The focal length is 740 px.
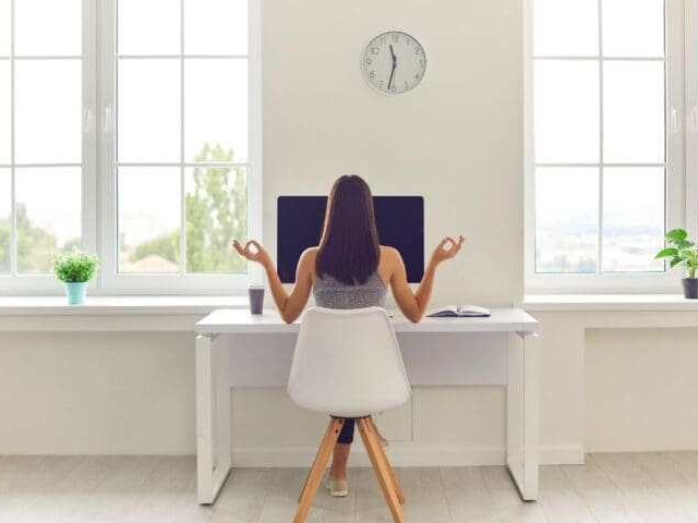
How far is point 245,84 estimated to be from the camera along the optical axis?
366 cm

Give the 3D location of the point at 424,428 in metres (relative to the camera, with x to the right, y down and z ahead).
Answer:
(0.34, 0.76, 3.34)

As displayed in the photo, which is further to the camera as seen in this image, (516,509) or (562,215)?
(562,215)

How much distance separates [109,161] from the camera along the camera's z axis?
3619 millimetres

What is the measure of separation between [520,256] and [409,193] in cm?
58

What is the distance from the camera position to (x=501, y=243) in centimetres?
332

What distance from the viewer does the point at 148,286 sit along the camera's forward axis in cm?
363

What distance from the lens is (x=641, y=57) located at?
12.0ft

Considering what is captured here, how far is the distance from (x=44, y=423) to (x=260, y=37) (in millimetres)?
2069

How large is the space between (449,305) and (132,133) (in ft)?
5.82

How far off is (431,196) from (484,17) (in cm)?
83

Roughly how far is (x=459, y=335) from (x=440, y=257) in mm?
642

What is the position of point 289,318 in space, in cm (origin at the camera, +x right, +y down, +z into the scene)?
(-23, 22, 282)

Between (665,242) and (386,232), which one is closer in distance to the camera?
(386,232)

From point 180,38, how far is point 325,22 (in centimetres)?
80

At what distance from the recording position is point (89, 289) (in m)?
3.63

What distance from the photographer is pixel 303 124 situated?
3.30 m

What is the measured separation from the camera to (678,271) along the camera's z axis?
366 cm

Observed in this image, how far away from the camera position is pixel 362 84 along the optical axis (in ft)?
10.8

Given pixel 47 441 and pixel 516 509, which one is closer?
pixel 516 509

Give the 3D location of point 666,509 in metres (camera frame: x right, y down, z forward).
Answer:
(1.19, 0.93, 2.77)
